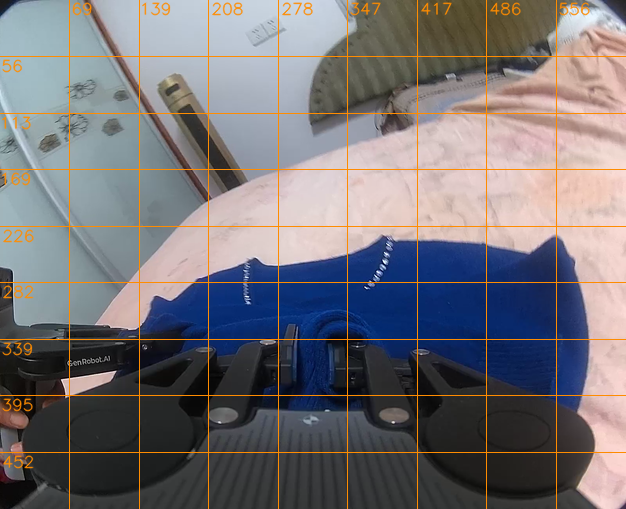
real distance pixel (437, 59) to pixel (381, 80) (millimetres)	294
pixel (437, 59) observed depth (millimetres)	975
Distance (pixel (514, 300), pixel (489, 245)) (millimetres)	71
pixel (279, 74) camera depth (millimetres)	1165
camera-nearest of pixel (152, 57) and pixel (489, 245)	pixel (489, 245)
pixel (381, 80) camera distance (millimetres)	1091
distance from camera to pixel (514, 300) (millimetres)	150
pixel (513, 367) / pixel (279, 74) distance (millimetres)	1425
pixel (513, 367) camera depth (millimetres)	121
